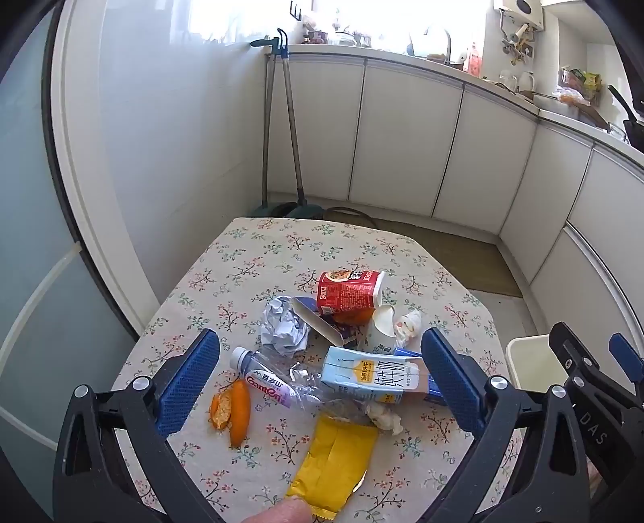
Q: Tell me how far into the scene the surface at [464, 155] sits, measured from the camera. Report lengths in centimetres. Digits only.
A: 85.0
Q: Tell me how far into the scene the surface at [343, 292] sits, measured from the camera. Report lengths in centimetres. Digits only.
A: 31.5
Q: Tell me how far into the scene the surface at [465, 209] sits, measured from the camera. Report lengths in centimetres. Digits only.
A: 100.4
